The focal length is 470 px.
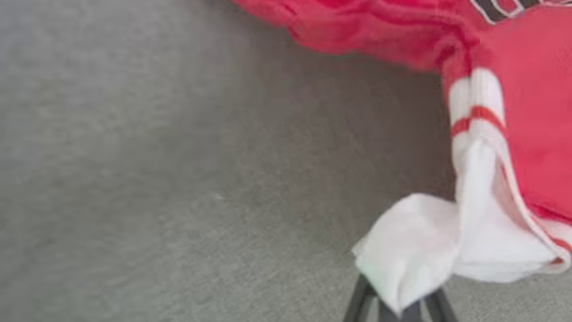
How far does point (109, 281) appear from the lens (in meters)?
0.181

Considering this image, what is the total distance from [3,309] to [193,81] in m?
0.101

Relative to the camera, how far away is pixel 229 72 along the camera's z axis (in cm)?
20.7

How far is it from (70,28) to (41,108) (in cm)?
3.2

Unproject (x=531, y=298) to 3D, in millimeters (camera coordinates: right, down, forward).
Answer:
(140, 80, 245)

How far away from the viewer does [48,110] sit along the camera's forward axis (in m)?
0.185

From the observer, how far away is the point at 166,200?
0.626 ft

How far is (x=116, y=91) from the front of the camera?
193 millimetres

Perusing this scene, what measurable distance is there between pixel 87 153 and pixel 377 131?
118 mm

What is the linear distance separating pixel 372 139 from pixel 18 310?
0.148 meters

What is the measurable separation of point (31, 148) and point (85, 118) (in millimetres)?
20

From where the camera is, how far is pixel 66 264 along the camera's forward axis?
7.01 inches

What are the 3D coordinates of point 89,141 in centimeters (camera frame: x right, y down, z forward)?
(-6.8, -0.7, 18.7)

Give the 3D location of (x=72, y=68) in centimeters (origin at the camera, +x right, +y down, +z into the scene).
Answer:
(-7.4, -3.3, 19.0)

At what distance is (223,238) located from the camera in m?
0.194

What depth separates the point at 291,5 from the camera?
191mm

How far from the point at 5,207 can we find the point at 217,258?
0.070m

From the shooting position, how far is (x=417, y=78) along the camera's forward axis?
0.771 ft
